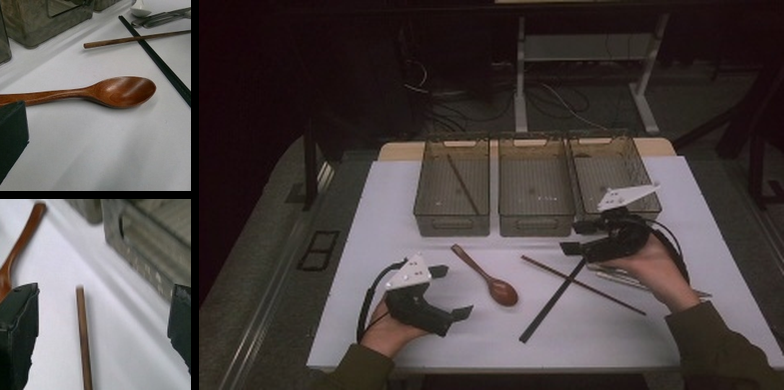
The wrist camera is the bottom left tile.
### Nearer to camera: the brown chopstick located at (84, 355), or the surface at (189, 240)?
The brown chopstick located at (84, 355) is in front.

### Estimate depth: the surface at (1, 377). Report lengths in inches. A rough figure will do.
3 inches.

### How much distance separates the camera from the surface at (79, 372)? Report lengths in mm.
About 198 millimetres from the camera.

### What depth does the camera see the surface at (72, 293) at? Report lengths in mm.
Looks like 237 millimetres.

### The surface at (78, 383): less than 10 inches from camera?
yep

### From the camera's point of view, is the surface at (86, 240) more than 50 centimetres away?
nope

